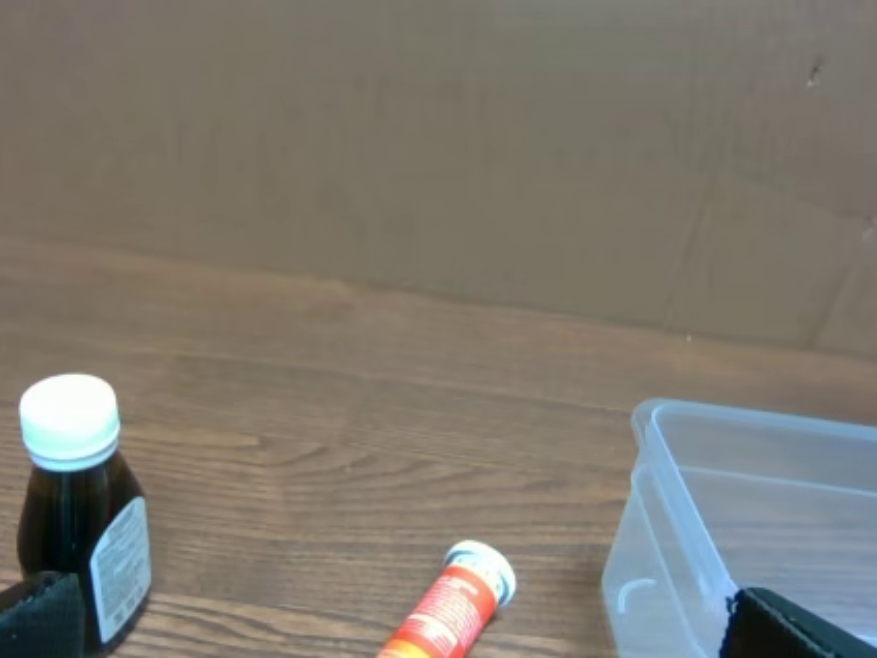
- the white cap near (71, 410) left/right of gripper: Left
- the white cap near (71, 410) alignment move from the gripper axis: 106 mm left, 33 mm down
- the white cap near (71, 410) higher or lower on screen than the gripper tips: Higher
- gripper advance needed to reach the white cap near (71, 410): 117 mm
